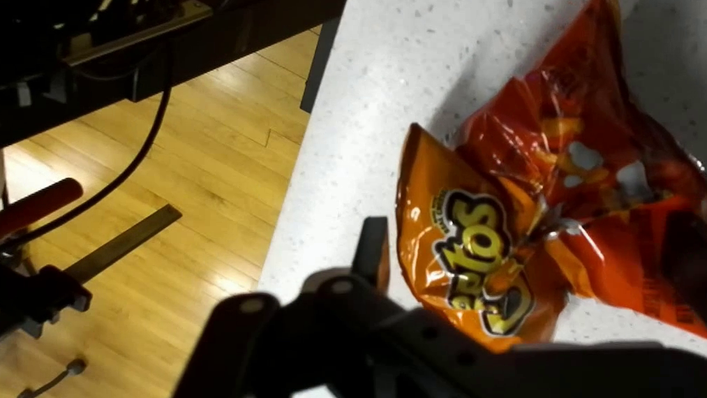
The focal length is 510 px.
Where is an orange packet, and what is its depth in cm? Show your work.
Location: (551, 192)
Edges: (410, 290), (680, 148)
Size in pixels = sqrt((680 - 410)^2 + (290 - 148)^2) = 305 px
True size: about 9.5 cm
Depth = focal length * true size / size in pixels = 510 * 9.5 / 305 = 15.9 cm
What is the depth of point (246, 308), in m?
0.11
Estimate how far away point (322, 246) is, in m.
0.24
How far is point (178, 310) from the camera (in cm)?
177.6
